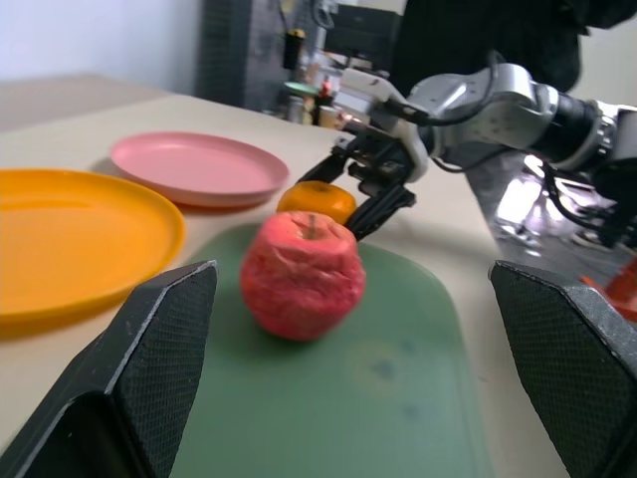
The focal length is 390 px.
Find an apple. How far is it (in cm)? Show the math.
Pixel: (302, 269)
Edge pixels: (268, 330), (336, 223)
Apparent size = sqrt((336 - 268)^2 + (330 - 223)^2) = 127 px
Real size: about 7.5 cm
Depth = focal length * real size / apparent size = 390 * 7.5 / 127 = 23.0 cm
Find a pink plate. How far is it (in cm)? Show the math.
Pixel: (146, 158)
Edge pixels: (112, 158), (284, 181)
Apparent size = sqrt((284 - 112)^2 + (181 - 158)^2) = 174 px
Real size: about 18.5 cm
Depth = focal length * real size / apparent size = 390 * 18.5 / 174 = 41.5 cm
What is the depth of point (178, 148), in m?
0.51
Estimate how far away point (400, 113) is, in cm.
29.5
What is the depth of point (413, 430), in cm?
20.5
